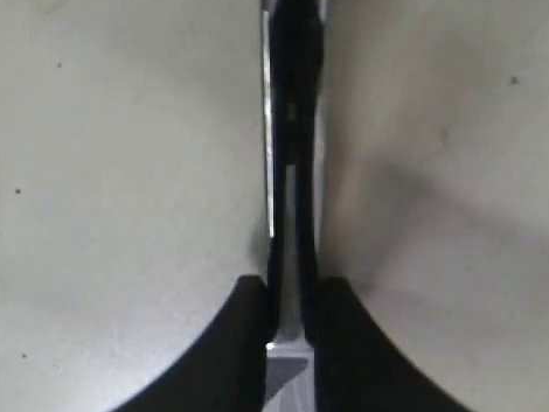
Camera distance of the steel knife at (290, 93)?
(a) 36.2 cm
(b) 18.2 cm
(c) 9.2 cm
c
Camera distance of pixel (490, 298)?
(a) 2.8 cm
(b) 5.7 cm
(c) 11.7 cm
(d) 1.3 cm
c
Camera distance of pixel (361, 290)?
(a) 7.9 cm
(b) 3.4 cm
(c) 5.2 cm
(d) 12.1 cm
d
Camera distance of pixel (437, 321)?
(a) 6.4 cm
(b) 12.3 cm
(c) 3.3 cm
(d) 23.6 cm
b
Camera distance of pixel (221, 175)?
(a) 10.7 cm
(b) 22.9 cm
a
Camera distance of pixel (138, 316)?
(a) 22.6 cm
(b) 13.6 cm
b
